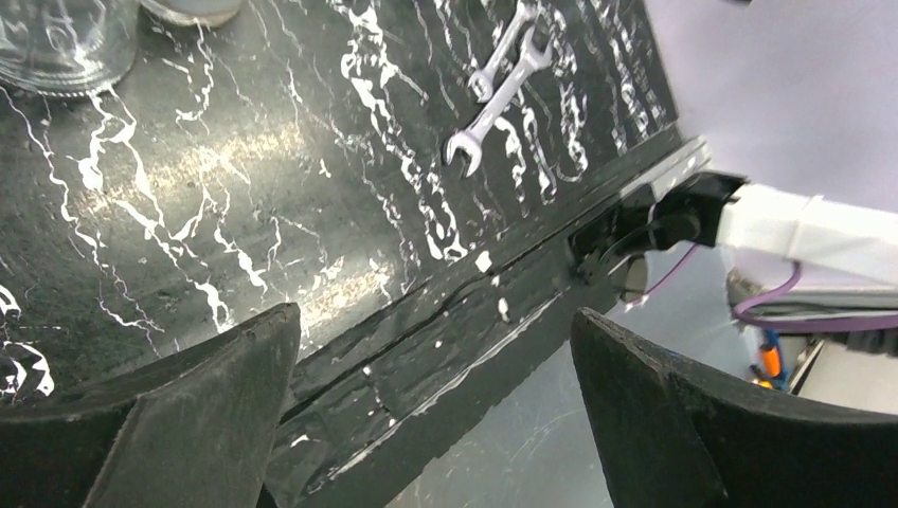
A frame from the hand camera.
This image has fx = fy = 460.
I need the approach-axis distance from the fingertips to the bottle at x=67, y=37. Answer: approx. 18.0 centimetres
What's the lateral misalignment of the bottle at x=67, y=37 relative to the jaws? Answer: 21.1 centimetres to the left
